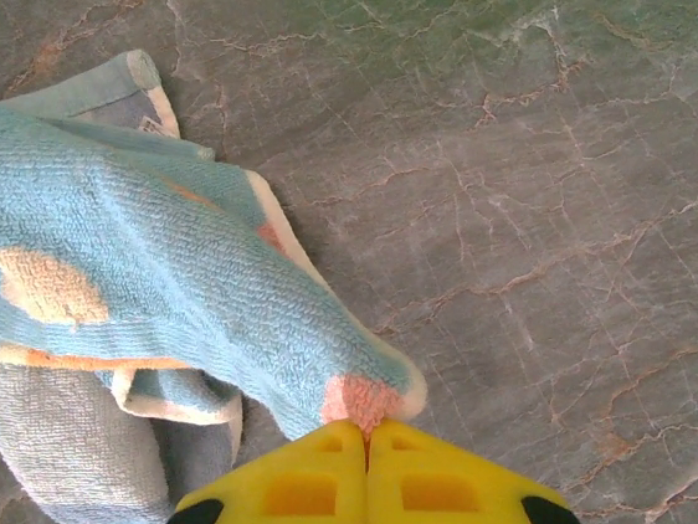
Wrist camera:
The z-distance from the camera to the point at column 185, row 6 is 209 mm.
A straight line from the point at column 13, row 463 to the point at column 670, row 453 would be 232 mm long.
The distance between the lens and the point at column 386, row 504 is 63 mm.
